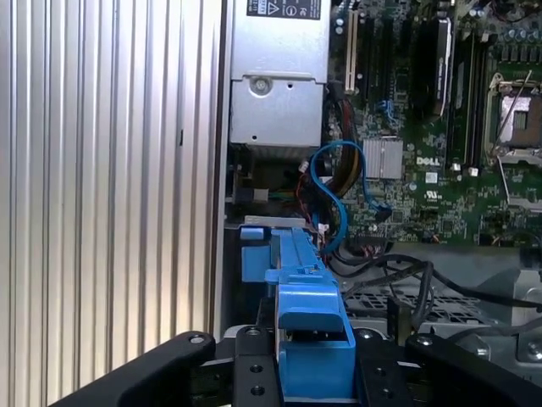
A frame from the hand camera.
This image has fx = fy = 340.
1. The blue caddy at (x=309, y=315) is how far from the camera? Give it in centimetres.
10.1 centimeters.
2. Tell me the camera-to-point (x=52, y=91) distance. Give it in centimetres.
About 39.3 centimeters from the camera.
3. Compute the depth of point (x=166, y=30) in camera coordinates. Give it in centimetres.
About 39.1 centimeters from the camera.
